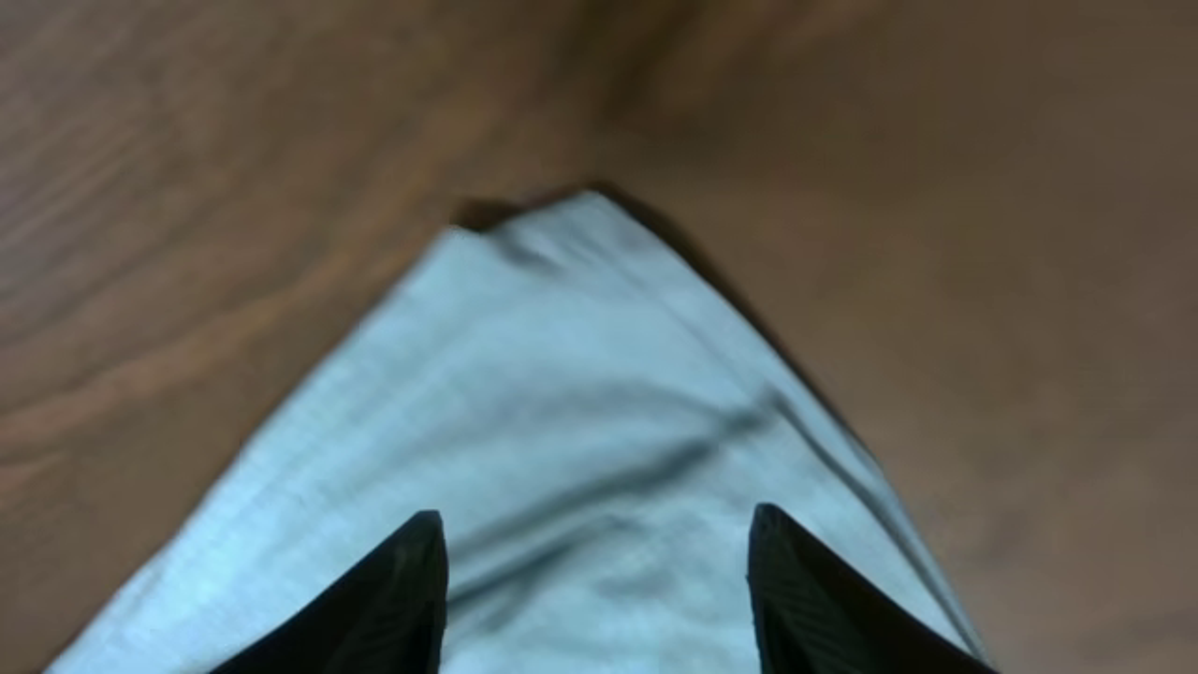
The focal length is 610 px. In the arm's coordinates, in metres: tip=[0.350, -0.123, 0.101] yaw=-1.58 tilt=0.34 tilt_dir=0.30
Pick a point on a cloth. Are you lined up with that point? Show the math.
Cloth: at (555, 399)
Going straight down, the gripper lands at: (630, 402)
Gap right in the image ≈ -0.026 m
Gap up in the image ≈ 0.001 m
Image right, in the arm's axes = (cos(yaw), sin(yaw)) = (cos(-1.58), sin(-1.58)) = (-0.009, -1.000)
Image up, in the arm's axes = (-sin(yaw), cos(yaw)) = (1.000, -0.009)
Move = gap right * image right + gap up * image up = -0.026 * (-0.009, -1.000) + 0.001 * (1.000, -0.009) = (0.001, 0.026) m
Target = tip + move = (0.350, -0.123) + (0.001, 0.026) = (0.351, -0.097) m
Length of the move = sqrt(0.001^2 + 0.026^2) = 0.026 m
Lined up (within 0.02 m)? 0.026 >= 0.02, so no
